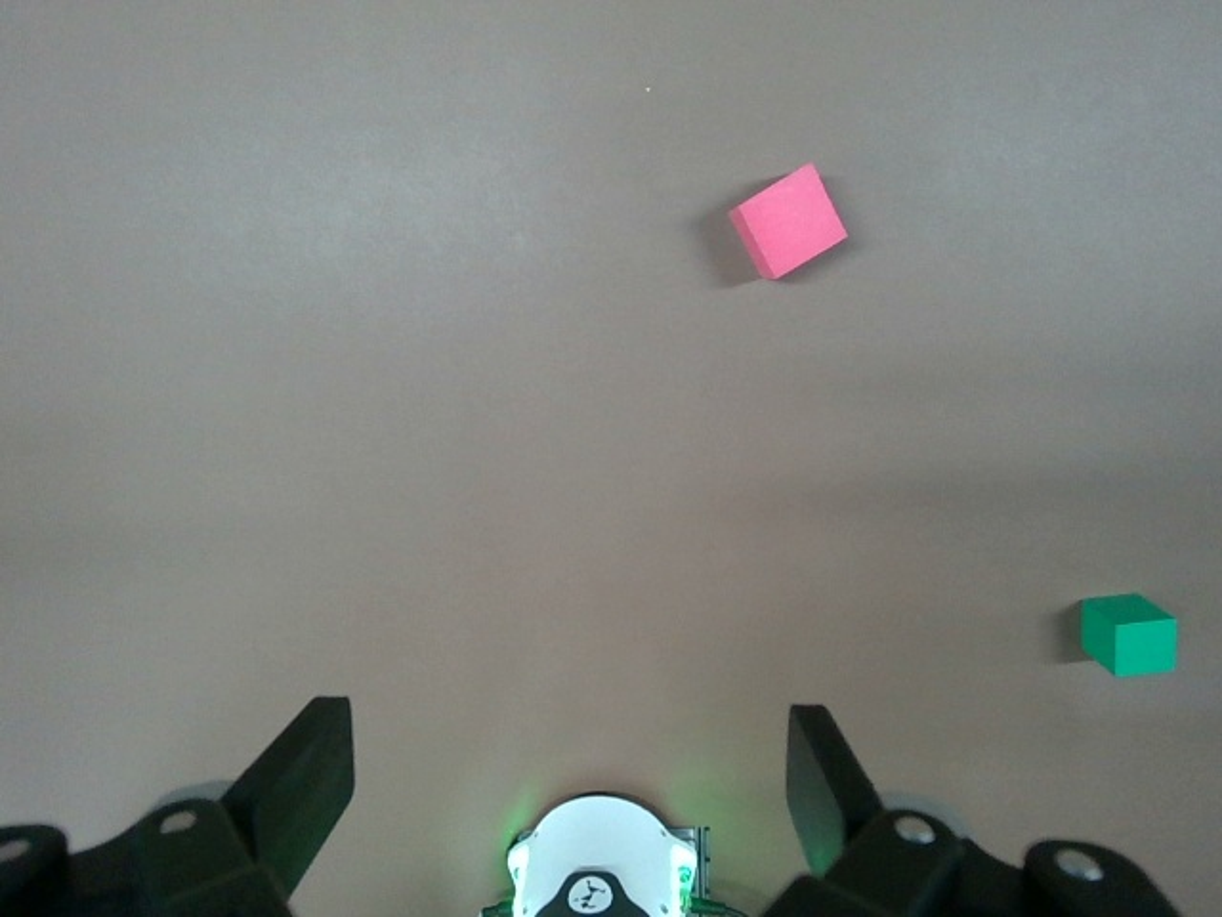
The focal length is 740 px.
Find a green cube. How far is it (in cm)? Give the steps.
Pixel: (1127, 629)
Opposite edges: (1129, 595), (1129, 675)
Apparent span = 675 − 595 = 80 px
True span ≈ 7.1 cm
Distance from the camera = focal length × true span / apparent span = 740 × 7.1 / 80 = 65.7 cm
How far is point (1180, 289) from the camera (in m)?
0.589
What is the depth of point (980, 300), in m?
0.597
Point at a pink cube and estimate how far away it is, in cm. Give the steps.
Pixel: (787, 224)
Opposite edges: (746, 247), (829, 199)
Apparent span = √((829 − 746)² + (247 − 199)²) = 96 px
True span ≈ 6.6 cm
Distance from the camera = focal length × true span / apparent span = 740 × 6.6 / 96 = 50.9 cm
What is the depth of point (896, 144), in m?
0.569
